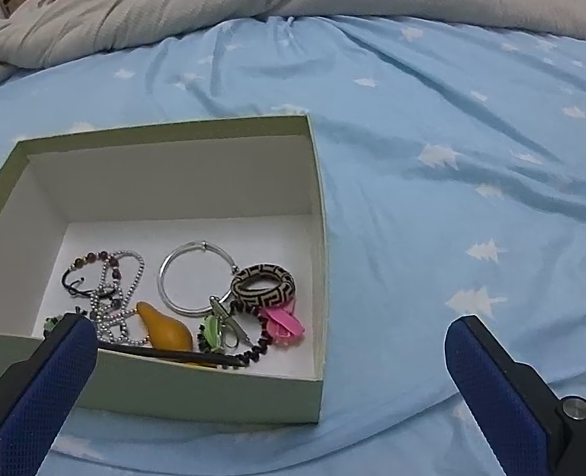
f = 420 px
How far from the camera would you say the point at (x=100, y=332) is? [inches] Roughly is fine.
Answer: 12
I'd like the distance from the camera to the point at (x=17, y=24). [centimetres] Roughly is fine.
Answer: 58
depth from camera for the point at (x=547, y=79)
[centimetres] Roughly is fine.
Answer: 48
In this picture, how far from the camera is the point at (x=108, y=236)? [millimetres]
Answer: 361
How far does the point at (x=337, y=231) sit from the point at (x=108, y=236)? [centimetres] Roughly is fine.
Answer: 21
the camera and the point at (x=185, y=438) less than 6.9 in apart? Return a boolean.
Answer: false
